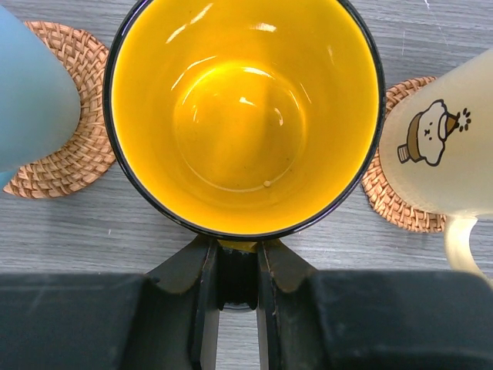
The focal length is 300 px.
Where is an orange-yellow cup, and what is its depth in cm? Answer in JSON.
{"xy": [243, 104], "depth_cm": 15.6}
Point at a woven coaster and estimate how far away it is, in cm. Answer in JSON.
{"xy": [85, 158], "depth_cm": 17.8}
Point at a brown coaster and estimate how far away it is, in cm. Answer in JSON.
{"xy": [386, 202], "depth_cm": 18.7}
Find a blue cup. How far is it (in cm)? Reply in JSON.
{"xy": [40, 102], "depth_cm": 12.8}
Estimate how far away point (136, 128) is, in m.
0.11
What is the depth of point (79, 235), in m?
0.18
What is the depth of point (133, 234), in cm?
18.3
